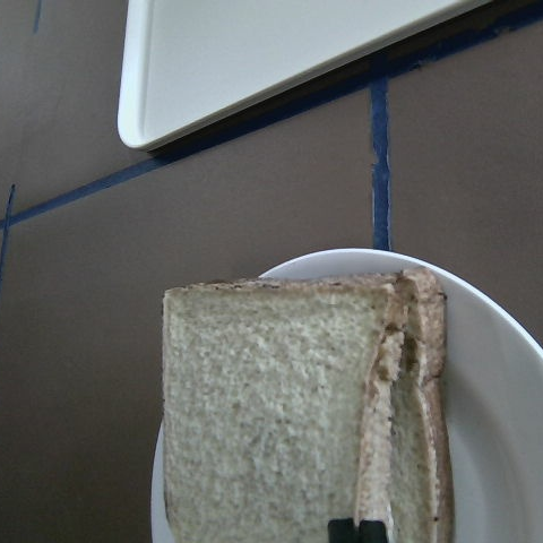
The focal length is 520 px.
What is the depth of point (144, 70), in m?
0.393
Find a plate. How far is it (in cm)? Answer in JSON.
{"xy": [532, 475], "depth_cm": 16.6}
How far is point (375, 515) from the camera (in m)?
0.149
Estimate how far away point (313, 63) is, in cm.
27.0
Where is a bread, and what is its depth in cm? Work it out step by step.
Pixel: (283, 368)
Opposite edges: (164, 407), (428, 407)
Apparent span = 428 - 164 = 264 px
Physical span ≈ 9.2 cm
Depth = focal length * physical span / apparent span = 520 * 9.2 / 264 = 18.1 cm
